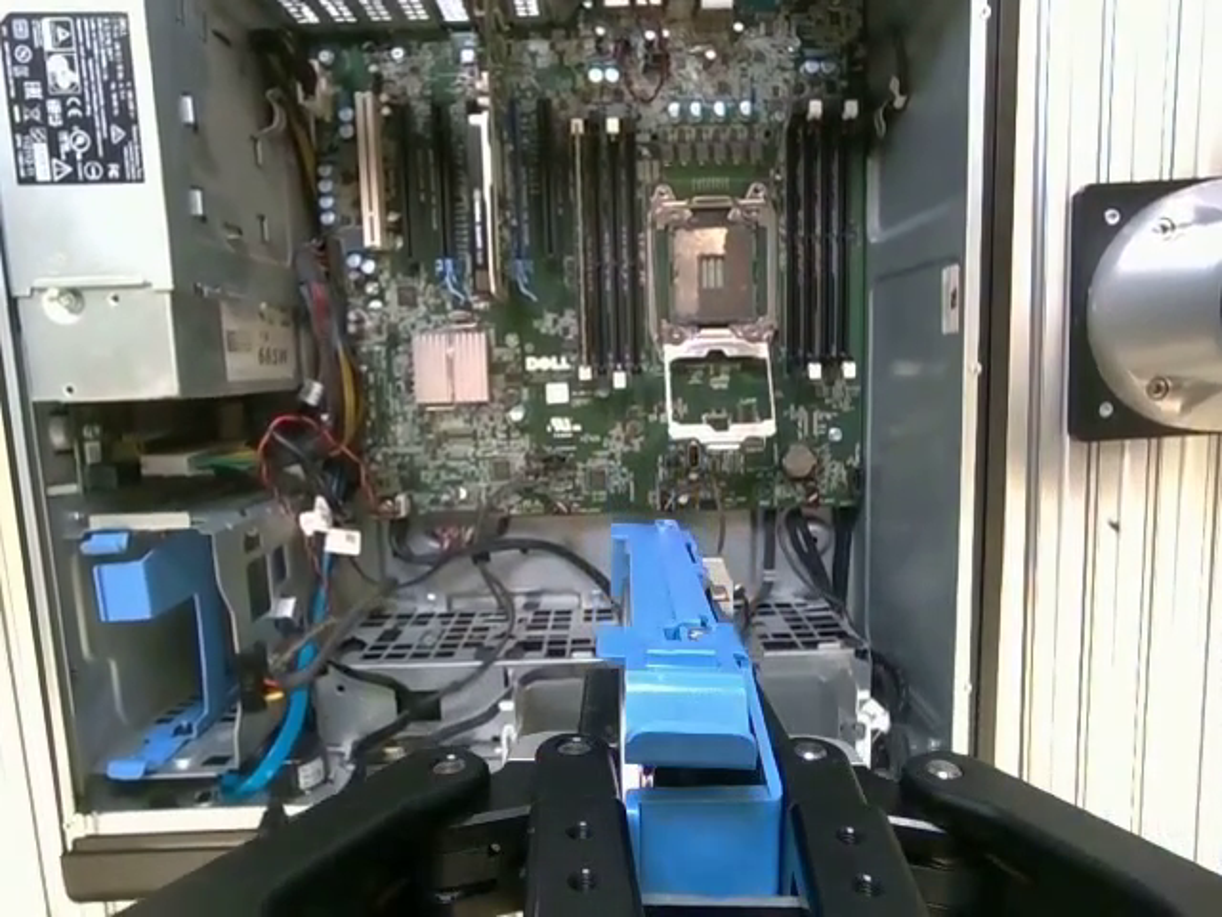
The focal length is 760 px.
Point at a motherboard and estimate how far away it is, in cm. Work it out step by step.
Location: (592, 218)
Endpoints: (334, 262), (861, 254)
Span in the image = sqrt((861 - 334)^2 + (262 - 254)^2) = 527 px
Real span: about 31.5 cm
Distance from the camera = focal length * real span / span in the image = 760 * 31.5 / 527 = 45.4 cm
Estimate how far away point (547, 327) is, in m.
0.457
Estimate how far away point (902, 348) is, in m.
0.409
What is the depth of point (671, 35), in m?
0.433
